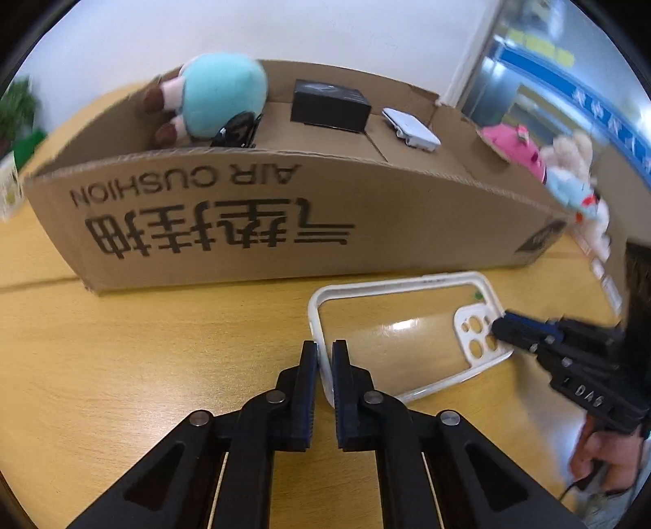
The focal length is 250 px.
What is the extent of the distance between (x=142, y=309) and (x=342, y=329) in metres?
0.121

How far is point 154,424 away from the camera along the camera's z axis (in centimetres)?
8.8

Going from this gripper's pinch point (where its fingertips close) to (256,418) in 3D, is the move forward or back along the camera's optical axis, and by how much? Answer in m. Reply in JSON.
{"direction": "back", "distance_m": 0.065}

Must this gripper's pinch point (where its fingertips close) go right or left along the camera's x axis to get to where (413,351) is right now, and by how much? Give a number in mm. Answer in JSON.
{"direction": "right", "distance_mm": 55}

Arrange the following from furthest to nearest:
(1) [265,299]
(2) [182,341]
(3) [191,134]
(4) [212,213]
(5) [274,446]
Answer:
(3) [191,134], (1) [265,299], (2) [182,341], (4) [212,213], (5) [274,446]

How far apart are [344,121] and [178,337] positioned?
1.001 ft

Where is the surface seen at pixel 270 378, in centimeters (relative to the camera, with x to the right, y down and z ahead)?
(-2.7, 4.8, 11.7)

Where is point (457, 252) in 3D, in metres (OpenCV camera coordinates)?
(0.094, -0.021, 0.160)

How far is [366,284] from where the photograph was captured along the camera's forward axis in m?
0.157

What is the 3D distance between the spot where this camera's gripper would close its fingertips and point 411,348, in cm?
5.5

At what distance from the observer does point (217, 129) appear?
193 mm

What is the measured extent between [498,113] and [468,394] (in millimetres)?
1085

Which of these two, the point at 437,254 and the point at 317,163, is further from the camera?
the point at 437,254

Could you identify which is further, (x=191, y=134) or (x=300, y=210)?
(x=191, y=134)

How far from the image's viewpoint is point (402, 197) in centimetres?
10.4

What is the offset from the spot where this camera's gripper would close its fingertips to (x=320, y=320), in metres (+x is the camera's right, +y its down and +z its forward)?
(-0.003, -0.013, 0.011)

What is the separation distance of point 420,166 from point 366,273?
0.199 m

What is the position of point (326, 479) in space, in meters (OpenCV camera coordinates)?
(0.001, 0.096, 0.095)

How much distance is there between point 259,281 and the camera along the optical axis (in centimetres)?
14.6

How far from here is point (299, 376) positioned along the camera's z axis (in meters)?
0.091

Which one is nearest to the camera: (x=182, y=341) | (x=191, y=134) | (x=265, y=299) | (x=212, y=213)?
(x=212, y=213)

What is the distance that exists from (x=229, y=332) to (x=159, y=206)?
0.074 m

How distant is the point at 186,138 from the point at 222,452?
0.256 meters

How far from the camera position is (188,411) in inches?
3.82

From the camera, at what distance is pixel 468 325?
0.531 feet

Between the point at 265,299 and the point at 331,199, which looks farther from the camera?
the point at 265,299

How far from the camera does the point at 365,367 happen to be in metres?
0.132
